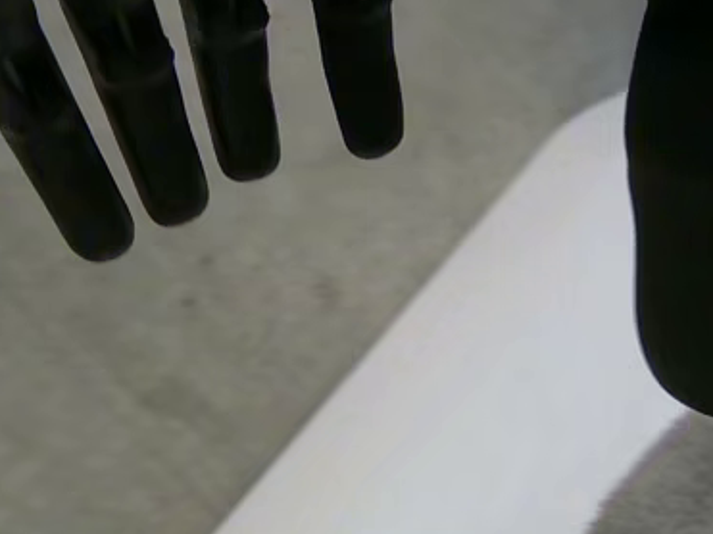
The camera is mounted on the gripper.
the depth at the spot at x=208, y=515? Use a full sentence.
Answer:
From where the picture was taken, the spot at x=208, y=515 is about 60.8 centimeters away.
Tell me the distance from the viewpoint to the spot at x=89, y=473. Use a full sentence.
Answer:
The estimated depth of the spot at x=89, y=473 from the camera is 55.9 centimeters.
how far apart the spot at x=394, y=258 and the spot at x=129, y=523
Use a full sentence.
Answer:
Measured in 3D, the distance from the spot at x=394, y=258 to the spot at x=129, y=523 is 35.3 centimeters.
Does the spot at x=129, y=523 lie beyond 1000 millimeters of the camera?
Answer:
no
